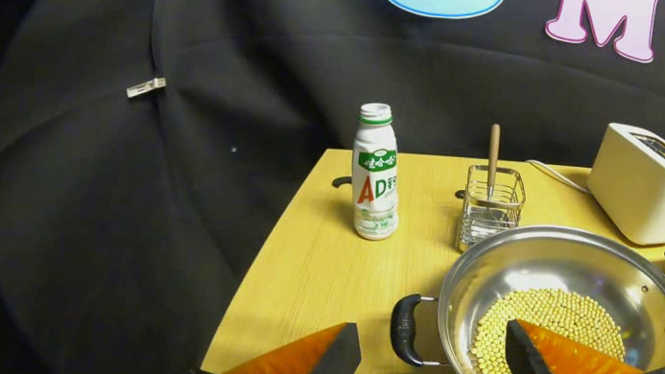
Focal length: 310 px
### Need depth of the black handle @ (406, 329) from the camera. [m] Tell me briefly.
0.22 metres from the camera.

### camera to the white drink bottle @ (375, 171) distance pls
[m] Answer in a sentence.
I'd estimate 0.36 metres.

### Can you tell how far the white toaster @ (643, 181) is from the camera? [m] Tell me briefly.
About 0.30 metres from the camera.

